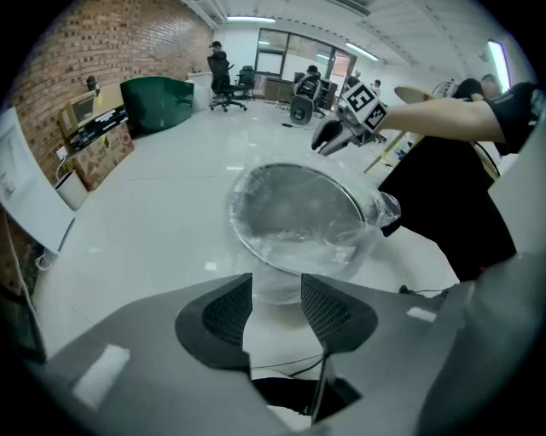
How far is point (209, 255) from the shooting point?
1.365 ft

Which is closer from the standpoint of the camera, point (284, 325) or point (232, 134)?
point (284, 325)

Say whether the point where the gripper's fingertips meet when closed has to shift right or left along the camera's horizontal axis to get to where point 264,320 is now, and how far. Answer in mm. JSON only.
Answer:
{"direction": "left", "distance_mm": 41}

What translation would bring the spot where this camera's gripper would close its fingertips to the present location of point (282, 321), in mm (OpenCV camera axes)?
(17, 284, 222)

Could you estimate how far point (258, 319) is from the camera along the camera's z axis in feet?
1.072

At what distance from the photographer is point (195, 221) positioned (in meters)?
0.488

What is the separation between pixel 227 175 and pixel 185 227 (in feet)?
1.235

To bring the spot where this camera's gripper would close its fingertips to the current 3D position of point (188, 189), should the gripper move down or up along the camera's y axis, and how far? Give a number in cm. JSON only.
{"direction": "up", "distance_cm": 18.1}

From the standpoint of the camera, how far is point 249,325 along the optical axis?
1.021 feet

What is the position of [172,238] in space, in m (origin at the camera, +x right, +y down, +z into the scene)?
(-0.400, 0.099, 0.423)

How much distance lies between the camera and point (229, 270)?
0.400 metres

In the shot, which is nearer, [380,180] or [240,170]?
[240,170]

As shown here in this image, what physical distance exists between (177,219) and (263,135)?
1137mm

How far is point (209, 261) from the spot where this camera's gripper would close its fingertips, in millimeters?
392

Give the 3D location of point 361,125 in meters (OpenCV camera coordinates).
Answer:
(0.186, -0.190, 0.213)

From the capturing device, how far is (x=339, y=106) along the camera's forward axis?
0.224 m

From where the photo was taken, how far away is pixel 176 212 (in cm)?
49.7

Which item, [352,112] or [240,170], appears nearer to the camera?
[352,112]

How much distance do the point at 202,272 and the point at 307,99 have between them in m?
2.232

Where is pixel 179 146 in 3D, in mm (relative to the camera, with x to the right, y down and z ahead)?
(-813, -574, 879)

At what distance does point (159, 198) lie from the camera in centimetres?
52.5

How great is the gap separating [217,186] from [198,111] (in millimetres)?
2456

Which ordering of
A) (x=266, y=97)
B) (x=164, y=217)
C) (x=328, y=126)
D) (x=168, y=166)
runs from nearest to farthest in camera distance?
1. (x=328, y=126)
2. (x=164, y=217)
3. (x=168, y=166)
4. (x=266, y=97)

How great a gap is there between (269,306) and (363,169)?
4.686 ft

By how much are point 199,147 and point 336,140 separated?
3.447ft

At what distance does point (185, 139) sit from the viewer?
98.8cm

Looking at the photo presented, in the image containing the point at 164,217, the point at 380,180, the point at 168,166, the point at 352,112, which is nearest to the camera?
the point at 352,112
